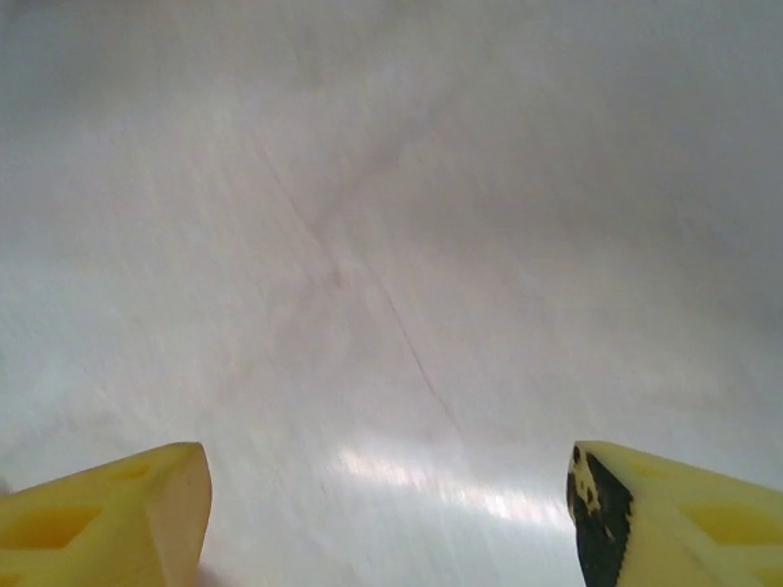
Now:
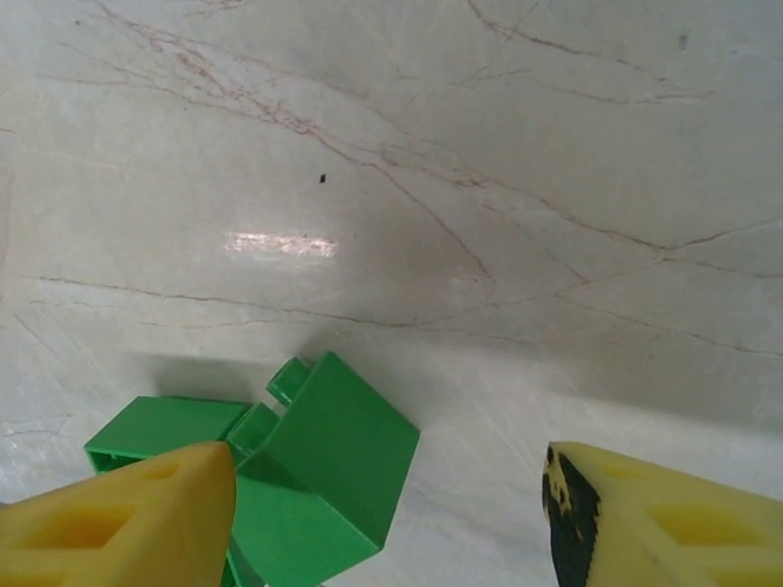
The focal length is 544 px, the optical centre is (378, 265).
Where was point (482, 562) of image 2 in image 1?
out of view
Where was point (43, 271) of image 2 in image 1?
out of view
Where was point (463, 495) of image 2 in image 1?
out of view
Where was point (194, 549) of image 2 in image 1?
on the gripper
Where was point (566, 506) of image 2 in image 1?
on the gripper
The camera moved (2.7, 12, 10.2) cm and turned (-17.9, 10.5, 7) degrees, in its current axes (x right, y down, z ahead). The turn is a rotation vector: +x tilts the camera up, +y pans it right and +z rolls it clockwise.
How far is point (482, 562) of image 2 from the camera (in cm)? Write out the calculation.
Match in image 1: out of view, so can't triangulate
Depth by eye ≈ 13.5 cm
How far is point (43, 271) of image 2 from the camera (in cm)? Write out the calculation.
Match in image 1: out of view, so can't triangulate
Depth by eye ≈ 13.7 cm
